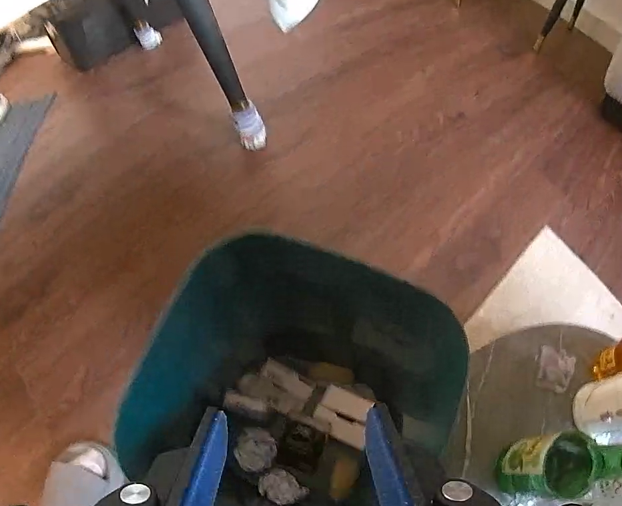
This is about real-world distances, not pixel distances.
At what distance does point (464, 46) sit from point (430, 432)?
3.396 feet

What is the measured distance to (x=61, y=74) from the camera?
0.94m

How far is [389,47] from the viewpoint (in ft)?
3.07

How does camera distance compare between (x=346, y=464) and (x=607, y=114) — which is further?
(x=607, y=114)

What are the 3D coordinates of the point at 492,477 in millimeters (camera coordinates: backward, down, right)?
(-357, 231, 197)

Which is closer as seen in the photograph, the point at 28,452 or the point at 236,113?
the point at 28,452

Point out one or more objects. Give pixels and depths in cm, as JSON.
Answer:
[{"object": "teal bin", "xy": [189, 339], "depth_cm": 34.2}, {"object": "white bottle", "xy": [610, 408], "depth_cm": 32.0}, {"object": "green bottle", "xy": [556, 462], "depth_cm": 26.9}]

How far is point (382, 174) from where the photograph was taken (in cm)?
72.3

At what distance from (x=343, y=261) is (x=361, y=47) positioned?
0.82m

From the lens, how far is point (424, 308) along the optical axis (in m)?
0.31

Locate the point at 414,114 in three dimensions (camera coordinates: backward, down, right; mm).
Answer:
(-806, -293, 215)

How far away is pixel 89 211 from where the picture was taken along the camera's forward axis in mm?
689

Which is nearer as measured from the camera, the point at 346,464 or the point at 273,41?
the point at 346,464

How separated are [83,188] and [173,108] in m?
0.26

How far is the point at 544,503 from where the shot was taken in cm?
29.3

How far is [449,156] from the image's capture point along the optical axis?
2.460 feet

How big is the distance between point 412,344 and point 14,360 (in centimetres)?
63.2

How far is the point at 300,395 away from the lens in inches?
19.94
